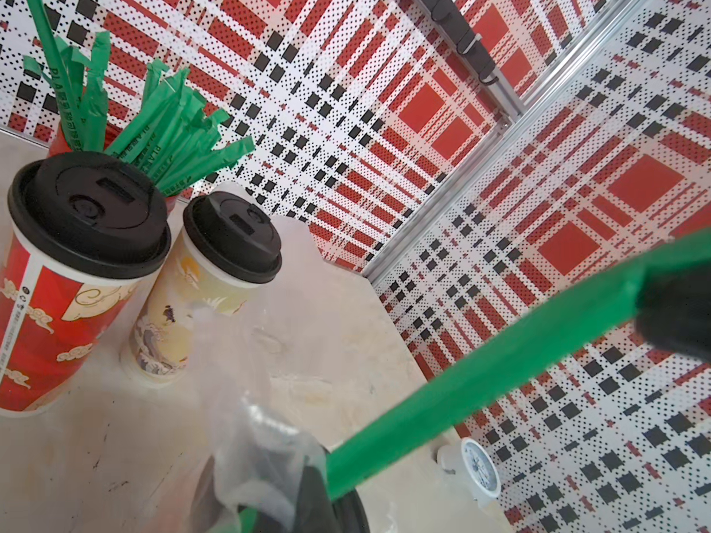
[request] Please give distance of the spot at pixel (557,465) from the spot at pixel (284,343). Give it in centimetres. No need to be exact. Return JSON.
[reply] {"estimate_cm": 49}
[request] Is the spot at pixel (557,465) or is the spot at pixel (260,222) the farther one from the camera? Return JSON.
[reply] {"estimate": "spot at pixel (557,465)"}
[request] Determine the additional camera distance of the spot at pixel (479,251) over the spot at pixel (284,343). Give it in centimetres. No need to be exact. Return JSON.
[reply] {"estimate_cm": 33}
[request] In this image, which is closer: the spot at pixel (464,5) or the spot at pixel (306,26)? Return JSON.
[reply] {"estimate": "spot at pixel (306,26)"}
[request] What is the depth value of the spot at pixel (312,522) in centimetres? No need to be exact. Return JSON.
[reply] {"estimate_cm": 7}
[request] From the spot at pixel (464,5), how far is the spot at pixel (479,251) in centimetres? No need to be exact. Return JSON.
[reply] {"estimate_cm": 42}
